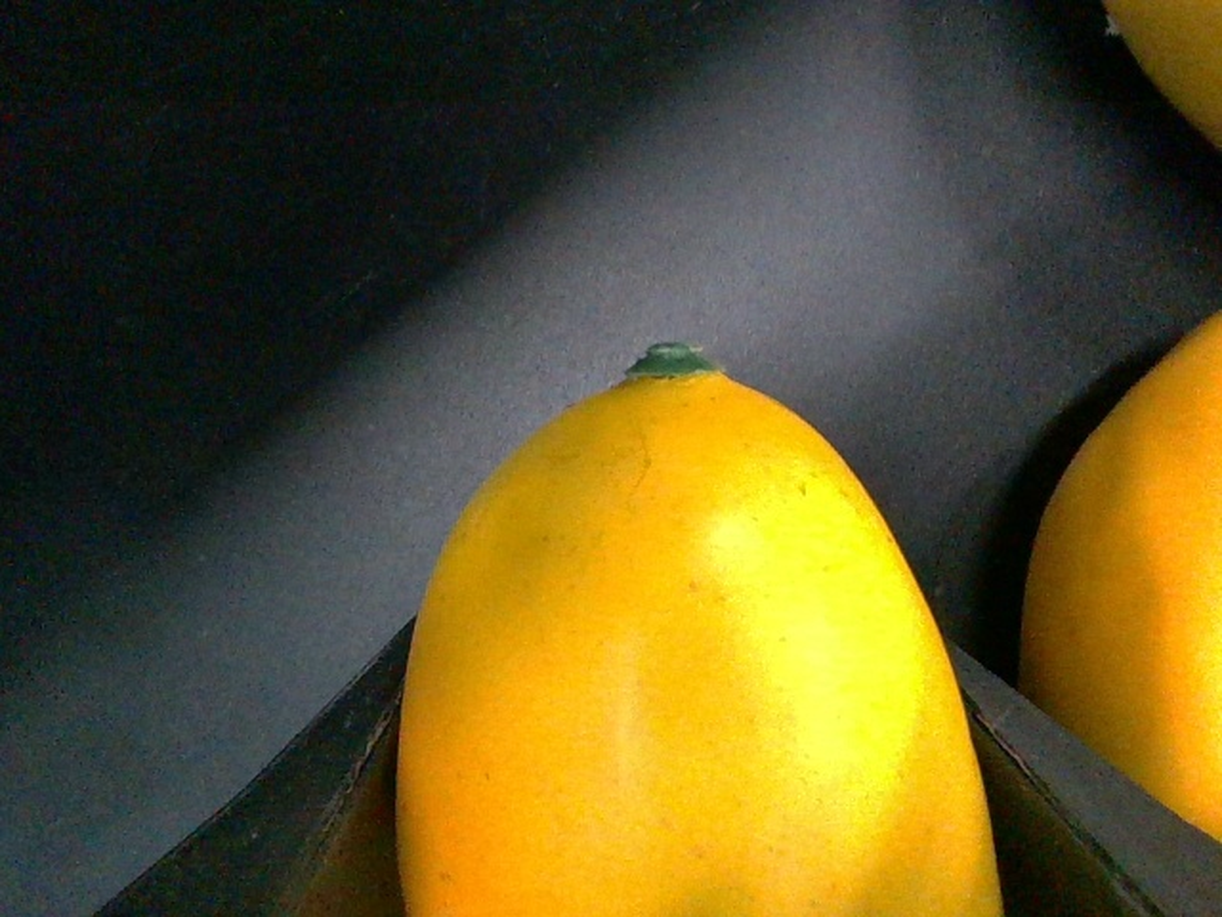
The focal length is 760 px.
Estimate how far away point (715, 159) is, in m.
0.126
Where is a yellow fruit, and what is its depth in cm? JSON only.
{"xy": [688, 612], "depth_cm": 6.4}
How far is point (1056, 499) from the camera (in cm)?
10.8
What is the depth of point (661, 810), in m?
0.059
